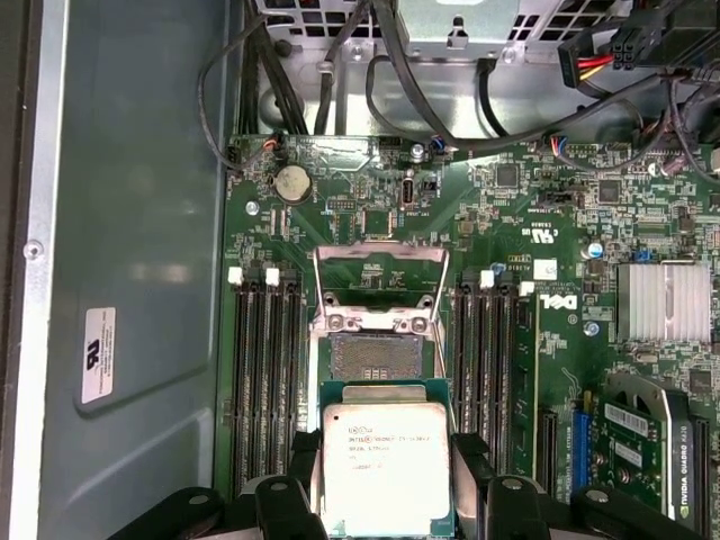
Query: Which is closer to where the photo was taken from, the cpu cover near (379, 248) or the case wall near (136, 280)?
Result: The case wall is nearer the lens.
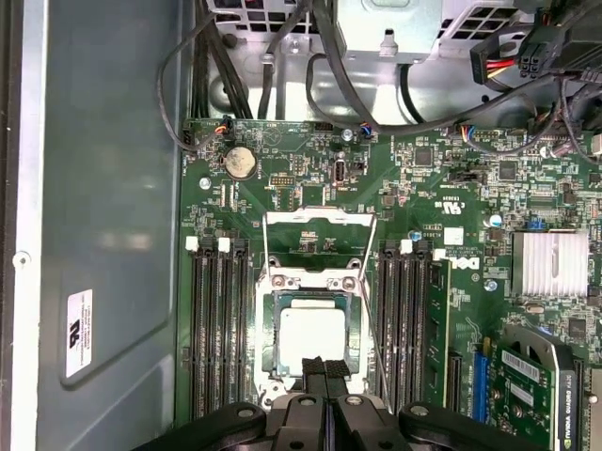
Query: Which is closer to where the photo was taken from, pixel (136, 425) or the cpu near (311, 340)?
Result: Pixel (136, 425) is nearer the lens.
